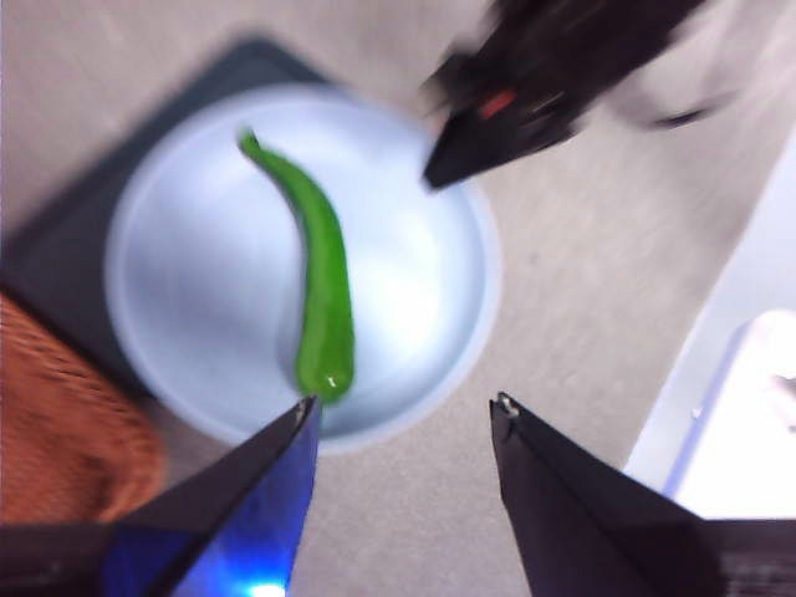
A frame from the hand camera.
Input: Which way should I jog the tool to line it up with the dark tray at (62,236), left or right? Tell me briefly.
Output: Left.
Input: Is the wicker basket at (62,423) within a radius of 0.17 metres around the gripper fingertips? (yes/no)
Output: No.
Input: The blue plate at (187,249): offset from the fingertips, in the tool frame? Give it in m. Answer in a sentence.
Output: It's 0.142 metres to the left, 0.026 metres down and 0.238 metres forward in the gripper's frame.
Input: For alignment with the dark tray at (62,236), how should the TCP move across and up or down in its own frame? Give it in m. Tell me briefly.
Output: You'd move 0.234 metres to the left and 0.024 metres down.
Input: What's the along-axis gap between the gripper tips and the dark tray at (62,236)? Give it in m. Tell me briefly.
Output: Something like 0.262 metres.
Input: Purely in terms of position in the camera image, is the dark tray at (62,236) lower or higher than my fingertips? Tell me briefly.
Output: The dark tray at (62,236) is higher in the camera image.
